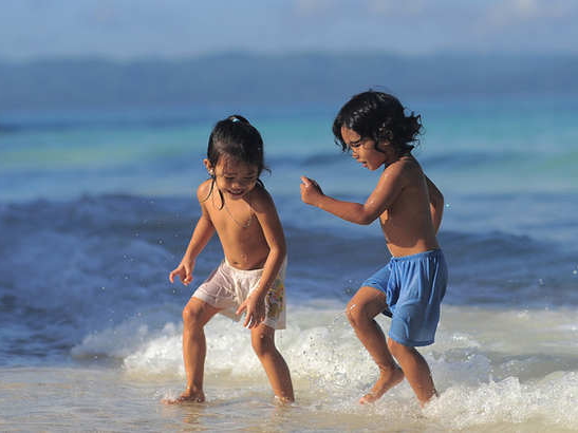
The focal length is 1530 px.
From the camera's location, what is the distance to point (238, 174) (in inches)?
255

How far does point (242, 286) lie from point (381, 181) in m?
0.95

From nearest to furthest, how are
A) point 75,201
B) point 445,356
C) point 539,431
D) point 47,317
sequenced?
point 539,431 → point 445,356 → point 47,317 → point 75,201

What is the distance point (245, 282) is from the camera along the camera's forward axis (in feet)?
22.7

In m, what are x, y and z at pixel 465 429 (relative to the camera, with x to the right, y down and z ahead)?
(0.73, 0.88, 6.32)

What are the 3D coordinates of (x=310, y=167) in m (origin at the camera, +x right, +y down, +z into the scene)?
(0.46, -1.08, 33.59)

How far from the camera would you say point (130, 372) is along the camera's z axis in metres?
8.72

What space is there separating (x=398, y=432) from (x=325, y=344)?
2.52 metres

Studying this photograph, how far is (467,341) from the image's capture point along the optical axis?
29.2 feet

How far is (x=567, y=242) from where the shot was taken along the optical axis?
14.5m

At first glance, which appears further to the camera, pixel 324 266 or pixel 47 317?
pixel 324 266

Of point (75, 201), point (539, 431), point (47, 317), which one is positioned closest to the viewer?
point (539, 431)

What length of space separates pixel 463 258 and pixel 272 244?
23.9 feet

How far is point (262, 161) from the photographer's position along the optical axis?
21.7 feet

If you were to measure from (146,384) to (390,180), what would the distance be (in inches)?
96.1

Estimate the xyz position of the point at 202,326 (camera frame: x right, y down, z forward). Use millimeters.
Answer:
(-402, 512, 7116)

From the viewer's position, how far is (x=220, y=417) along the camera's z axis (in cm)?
679

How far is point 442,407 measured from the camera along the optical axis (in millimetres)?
6572

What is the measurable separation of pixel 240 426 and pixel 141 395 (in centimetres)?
124

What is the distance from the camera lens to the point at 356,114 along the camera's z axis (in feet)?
20.7

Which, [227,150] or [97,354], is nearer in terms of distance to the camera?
[227,150]

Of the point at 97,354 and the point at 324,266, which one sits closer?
the point at 97,354

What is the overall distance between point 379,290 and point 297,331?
256cm
